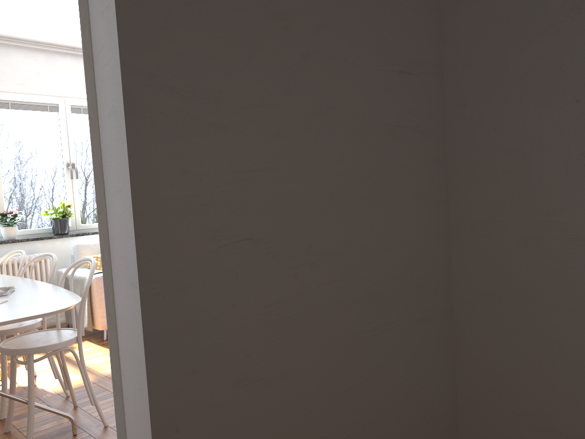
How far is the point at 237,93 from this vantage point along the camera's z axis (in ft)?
3.43

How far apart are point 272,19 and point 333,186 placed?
411mm

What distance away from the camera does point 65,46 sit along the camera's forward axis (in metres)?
5.31

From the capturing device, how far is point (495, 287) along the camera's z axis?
1.58 meters

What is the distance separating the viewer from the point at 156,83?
3.01ft

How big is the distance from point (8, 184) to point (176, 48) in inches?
200

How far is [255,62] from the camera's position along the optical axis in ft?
3.54

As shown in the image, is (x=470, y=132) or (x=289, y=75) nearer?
(x=289, y=75)

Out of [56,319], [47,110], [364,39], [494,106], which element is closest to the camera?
[364,39]

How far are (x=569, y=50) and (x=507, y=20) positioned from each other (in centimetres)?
21

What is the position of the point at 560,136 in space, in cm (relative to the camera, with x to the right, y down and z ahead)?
(74, -25, 140)

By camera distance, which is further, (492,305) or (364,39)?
(492,305)

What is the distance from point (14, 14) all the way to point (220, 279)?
448 cm

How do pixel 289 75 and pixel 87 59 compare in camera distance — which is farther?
pixel 289 75

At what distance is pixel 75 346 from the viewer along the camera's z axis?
4447 mm

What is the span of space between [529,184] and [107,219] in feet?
3.83

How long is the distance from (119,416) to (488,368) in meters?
1.15

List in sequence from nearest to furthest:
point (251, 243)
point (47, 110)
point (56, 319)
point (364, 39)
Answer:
point (251, 243)
point (364, 39)
point (56, 319)
point (47, 110)

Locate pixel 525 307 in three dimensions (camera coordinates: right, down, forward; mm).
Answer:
(698, 236, 1515)

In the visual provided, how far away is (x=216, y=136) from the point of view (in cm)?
101

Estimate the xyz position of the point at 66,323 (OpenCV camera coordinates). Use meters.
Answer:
(-2.39, 1.01, 5.35)

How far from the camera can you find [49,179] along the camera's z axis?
553 centimetres

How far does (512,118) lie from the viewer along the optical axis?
1493 mm
